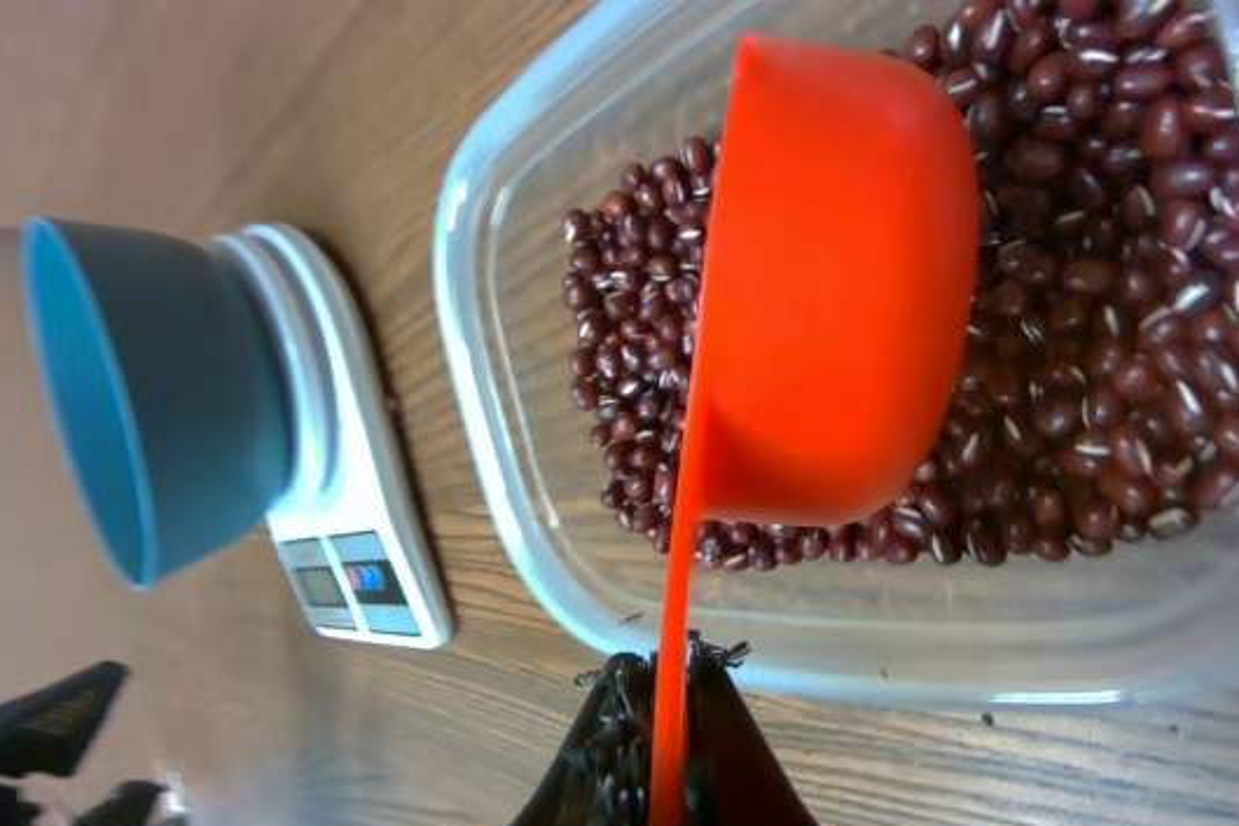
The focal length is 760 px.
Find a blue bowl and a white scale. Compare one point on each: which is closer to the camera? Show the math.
Blue bowl: pixel (146, 319), depth ≈ 28.8 cm
White scale: pixel (344, 522), depth ≈ 36.8 cm
Depths: 28.8 < 36.8
Closer to the camera: blue bowl
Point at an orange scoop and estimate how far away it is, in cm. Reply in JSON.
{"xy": [842, 246], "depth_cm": 9.1}
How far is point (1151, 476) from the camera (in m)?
0.110
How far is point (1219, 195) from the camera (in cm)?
10.4
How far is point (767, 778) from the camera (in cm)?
6.4
